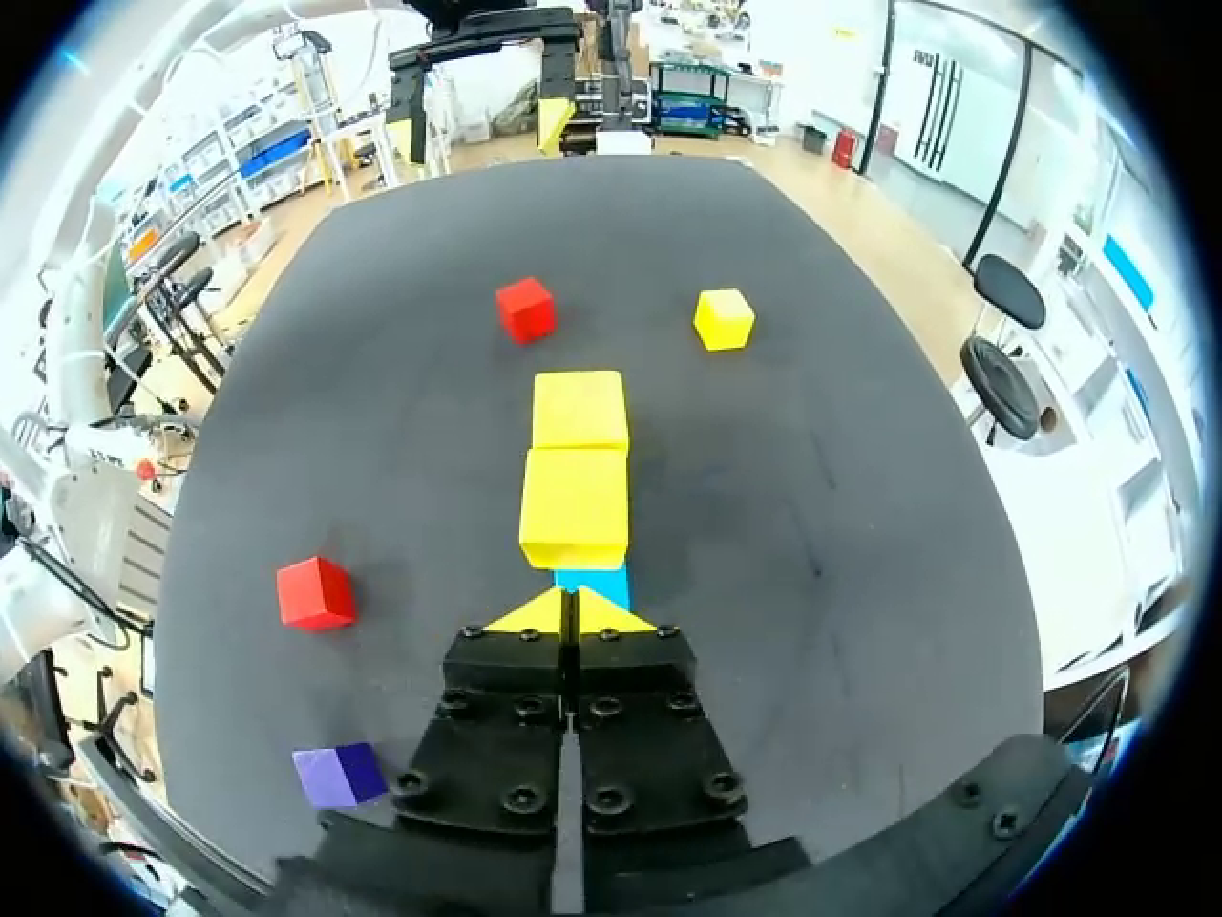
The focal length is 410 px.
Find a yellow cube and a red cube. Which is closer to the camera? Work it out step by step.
Yellow cube: pixel (575, 488), depth ≈ 11.6 cm
Red cube: pixel (527, 306), depth ≈ 25.3 cm
Comparison: 11.6 < 25.3
Answer: yellow cube
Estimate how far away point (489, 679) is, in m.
0.064
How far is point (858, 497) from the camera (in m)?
0.203
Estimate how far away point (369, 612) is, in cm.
17.8
